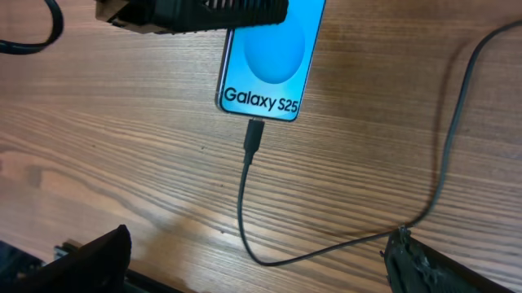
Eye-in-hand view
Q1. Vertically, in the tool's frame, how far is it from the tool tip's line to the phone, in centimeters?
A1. up: 5.6 cm

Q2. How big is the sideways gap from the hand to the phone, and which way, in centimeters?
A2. right: 0.7 cm

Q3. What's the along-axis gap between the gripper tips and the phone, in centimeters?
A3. 12.0 cm

